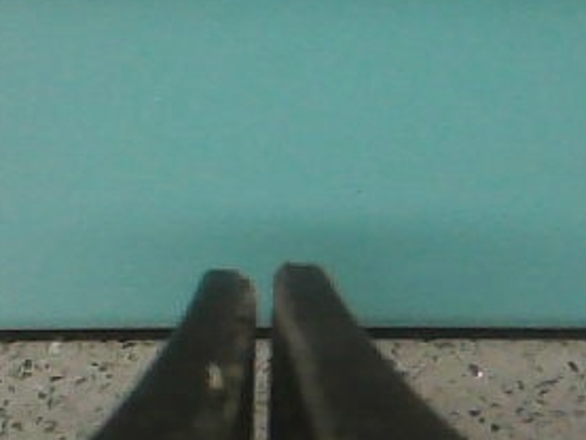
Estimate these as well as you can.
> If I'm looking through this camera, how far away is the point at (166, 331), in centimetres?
22.9 centimetres
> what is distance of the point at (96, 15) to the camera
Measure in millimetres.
175 millimetres
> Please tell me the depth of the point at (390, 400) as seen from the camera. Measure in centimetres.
8.5 centimetres
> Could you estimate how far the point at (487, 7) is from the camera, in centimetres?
17.8 centimetres
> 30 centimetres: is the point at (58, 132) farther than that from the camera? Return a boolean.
false
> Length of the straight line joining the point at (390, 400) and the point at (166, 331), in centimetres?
14.9 centimetres
